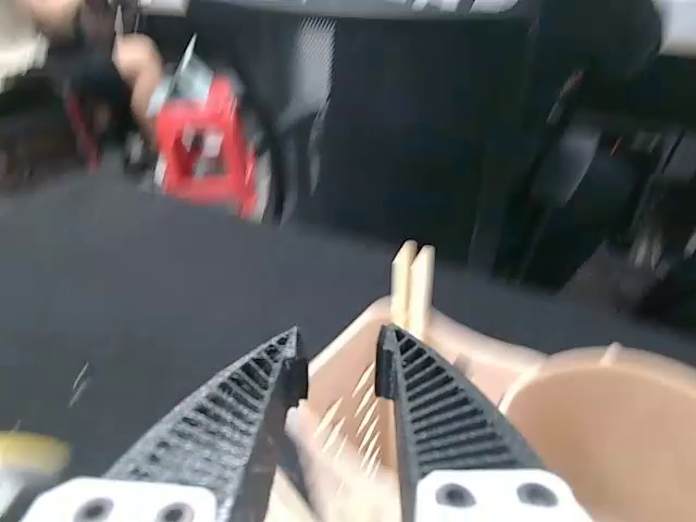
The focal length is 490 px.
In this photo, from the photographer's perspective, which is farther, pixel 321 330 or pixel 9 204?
pixel 9 204

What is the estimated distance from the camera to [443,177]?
0.695 metres

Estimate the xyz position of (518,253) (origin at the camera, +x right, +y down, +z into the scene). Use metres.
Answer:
(0.282, -0.013, 0.873)

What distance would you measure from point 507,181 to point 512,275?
0.924 feet

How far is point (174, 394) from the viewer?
1.267 ft

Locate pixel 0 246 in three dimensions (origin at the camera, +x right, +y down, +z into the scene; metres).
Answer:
(-0.398, -0.017, 0.544)

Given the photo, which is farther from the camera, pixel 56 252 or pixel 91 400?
pixel 56 252

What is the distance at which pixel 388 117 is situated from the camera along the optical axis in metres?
0.669

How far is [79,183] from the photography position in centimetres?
64.7

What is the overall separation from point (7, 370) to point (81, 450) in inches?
4.76

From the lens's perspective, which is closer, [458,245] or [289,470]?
[289,470]

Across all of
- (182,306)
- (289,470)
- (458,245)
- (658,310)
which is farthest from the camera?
(658,310)

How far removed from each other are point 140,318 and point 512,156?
477 millimetres

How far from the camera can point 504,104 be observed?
58.8 cm

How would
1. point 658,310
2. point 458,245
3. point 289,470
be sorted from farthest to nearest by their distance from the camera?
point 658,310
point 458,245
point 289,470

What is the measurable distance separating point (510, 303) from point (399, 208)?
346 mm

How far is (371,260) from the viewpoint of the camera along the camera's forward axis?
1.650ft

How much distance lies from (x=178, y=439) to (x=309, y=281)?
39.4cm

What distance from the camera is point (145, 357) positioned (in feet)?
1.369

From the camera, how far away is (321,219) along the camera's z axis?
850 millimetres

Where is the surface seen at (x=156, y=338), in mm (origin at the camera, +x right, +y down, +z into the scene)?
(-179, 68, 433)

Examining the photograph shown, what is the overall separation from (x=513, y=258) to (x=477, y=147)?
0.298 meters

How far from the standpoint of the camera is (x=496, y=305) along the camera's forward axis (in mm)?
445
